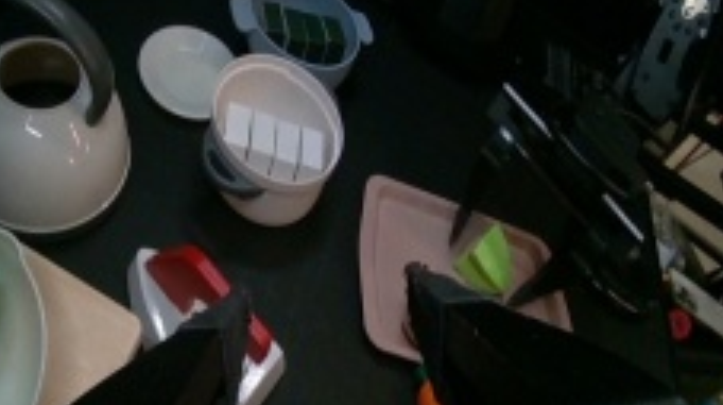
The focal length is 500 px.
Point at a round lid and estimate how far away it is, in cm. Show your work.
Location: (186, 68)
Endpoints: (166, 105), (196, 28)
Apparent size = √((196 − 166)² + (105 − 28)²) = 83 px
True size ≈ 7.9 cm
Depth = focal length × true size ÷ apparent size = 500 × 7.9 ÷ 83 = 47.6 cm
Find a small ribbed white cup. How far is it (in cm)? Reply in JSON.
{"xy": [272, 132], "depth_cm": 41.6}
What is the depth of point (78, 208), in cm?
34.5
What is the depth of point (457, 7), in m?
0.593
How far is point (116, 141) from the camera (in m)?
0.361
